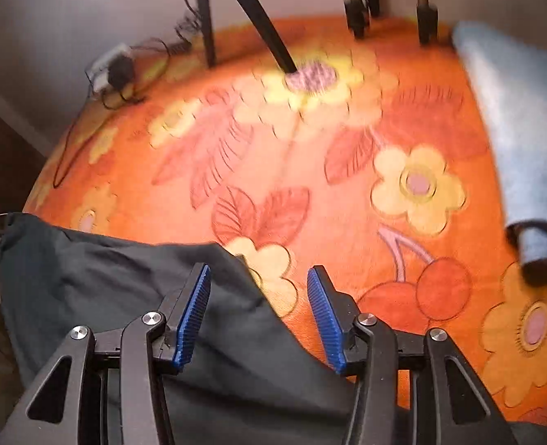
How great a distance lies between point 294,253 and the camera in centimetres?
15.2

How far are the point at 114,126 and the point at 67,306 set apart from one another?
0.258 meters

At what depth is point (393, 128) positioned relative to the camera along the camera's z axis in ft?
0.538

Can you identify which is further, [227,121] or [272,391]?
[227,121]

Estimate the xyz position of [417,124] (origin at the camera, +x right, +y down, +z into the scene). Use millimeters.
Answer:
(111, -72, 160)

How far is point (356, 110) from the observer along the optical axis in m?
0.179

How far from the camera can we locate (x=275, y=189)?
0.172 meters

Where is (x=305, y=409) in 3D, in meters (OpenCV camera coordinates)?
(0.019, 0.102, 0.108)

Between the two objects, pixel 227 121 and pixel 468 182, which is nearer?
pixel 468 182

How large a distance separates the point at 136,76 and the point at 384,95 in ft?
1.356

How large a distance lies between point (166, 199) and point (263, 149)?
9.1 cm

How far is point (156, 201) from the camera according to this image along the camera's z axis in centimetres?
20.3

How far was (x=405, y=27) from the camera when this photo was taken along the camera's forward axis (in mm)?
209

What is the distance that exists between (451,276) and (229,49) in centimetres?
34.6

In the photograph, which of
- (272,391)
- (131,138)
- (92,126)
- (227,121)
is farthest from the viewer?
(92,126)

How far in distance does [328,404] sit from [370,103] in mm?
211

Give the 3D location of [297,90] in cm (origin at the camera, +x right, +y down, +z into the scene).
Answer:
(2.3, -11.9, 20.6)

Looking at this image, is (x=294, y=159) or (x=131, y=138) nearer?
(x=294, y=159)

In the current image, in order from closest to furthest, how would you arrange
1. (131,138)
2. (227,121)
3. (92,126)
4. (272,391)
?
1. (272,391)
2. (227,121)
3. (131,138)
4. (92,126)

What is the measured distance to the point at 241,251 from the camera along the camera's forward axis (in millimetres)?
162

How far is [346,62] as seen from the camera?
205 mm

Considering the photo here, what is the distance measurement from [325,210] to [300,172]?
0.034m

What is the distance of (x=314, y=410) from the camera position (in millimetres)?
107
